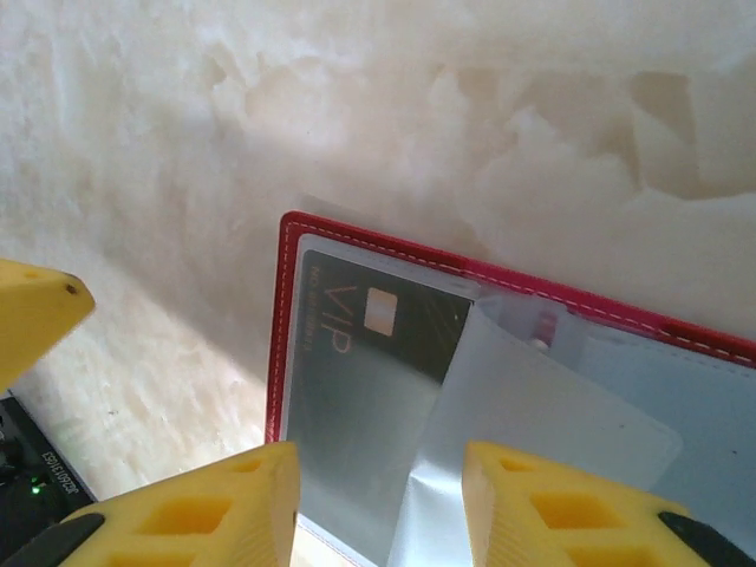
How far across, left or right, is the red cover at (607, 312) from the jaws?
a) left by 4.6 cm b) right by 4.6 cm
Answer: b
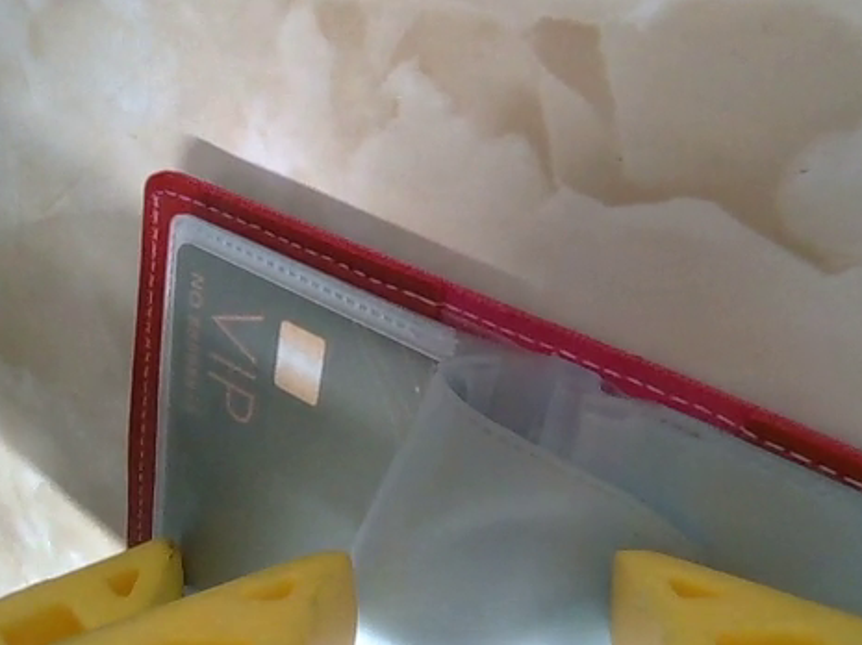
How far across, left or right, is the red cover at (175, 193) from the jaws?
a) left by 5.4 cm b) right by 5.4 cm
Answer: a
